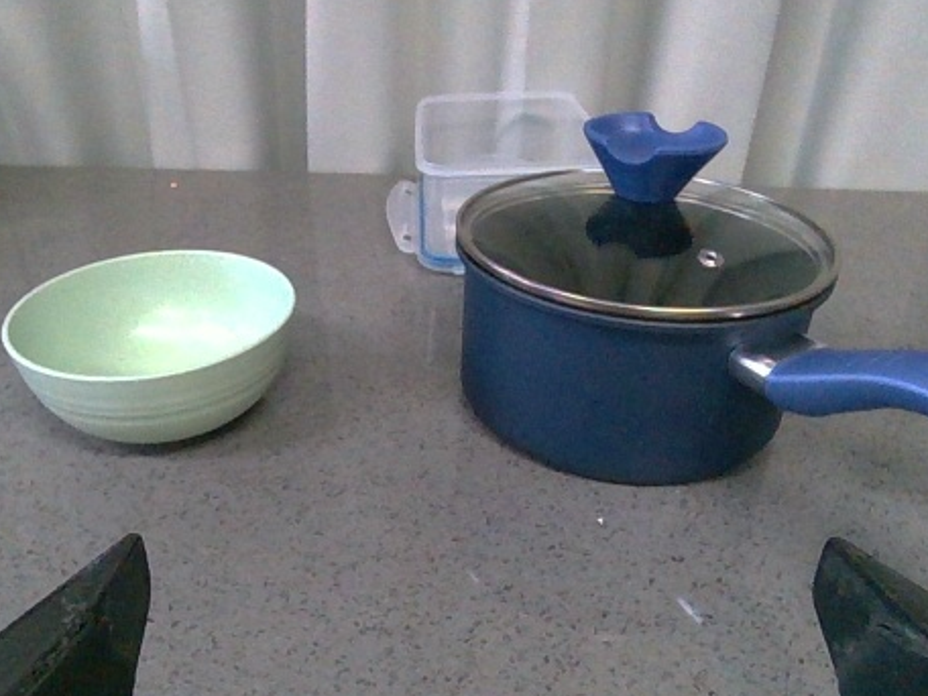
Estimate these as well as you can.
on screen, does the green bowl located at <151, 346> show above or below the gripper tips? above
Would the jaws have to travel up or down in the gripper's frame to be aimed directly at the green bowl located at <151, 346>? down
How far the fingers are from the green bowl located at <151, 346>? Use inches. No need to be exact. about 14 inches
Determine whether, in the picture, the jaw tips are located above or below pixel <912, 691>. above
